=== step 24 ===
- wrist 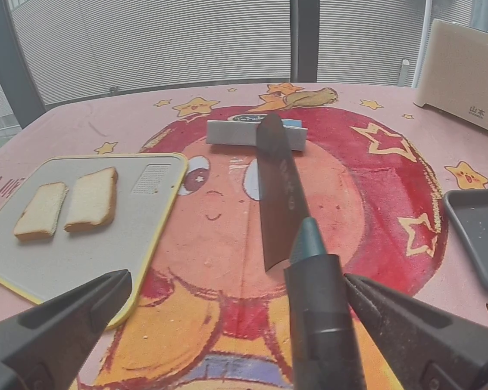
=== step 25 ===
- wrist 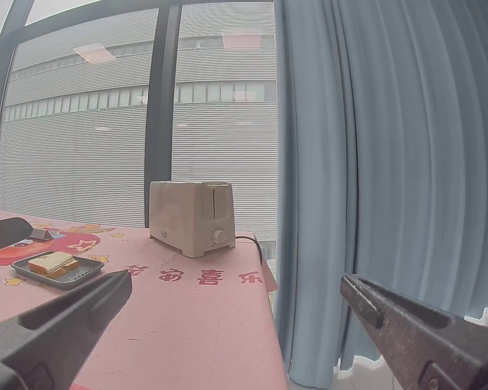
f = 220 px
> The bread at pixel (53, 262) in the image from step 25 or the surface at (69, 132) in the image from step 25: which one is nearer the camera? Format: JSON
{"result": "bread at pixel (53, 262) in the image from step 25"}
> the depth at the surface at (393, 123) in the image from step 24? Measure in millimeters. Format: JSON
{"result_mm": 295}
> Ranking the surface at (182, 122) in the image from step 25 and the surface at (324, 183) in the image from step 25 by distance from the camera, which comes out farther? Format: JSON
{"result": "surface at (182, 122) in the image from step 25"}
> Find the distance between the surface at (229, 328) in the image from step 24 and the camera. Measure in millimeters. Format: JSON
{"result_mm": 133}
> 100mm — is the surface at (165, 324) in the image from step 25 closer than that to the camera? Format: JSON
{"result": false}
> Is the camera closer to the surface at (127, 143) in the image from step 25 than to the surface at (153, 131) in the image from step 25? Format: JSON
{"result": false}
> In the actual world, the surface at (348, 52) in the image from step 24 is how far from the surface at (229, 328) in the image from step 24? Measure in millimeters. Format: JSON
{"result_mm": 857}
